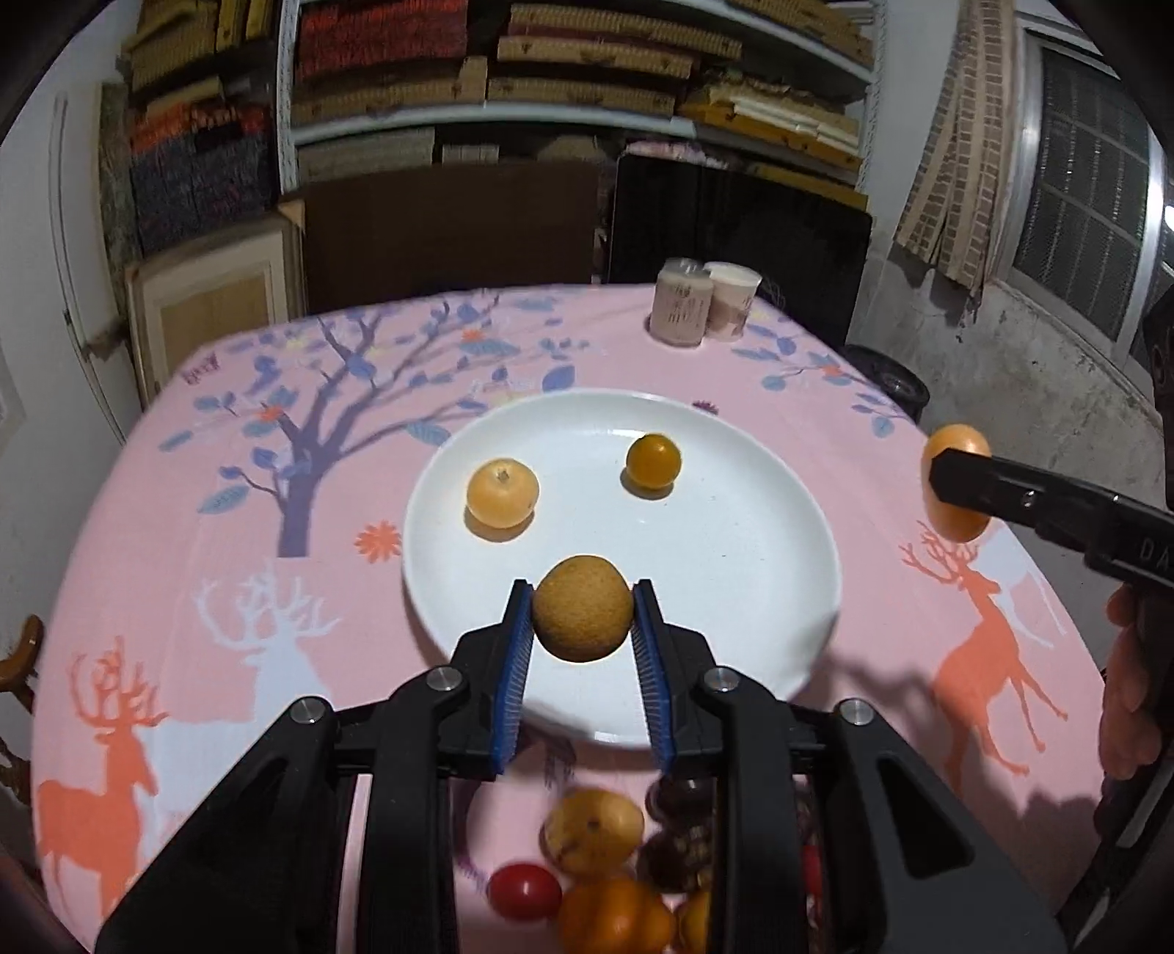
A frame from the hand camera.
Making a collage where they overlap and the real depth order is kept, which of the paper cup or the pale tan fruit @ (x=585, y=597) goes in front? The pale tan fruit.
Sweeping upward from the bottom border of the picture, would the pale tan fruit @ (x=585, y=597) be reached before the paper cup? Yes.
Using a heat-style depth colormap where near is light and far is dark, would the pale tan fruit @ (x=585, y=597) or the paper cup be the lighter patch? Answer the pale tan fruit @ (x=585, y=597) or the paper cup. The pale tan fruit.
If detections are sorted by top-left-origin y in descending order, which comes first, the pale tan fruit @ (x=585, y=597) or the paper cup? The pale tan fruit.
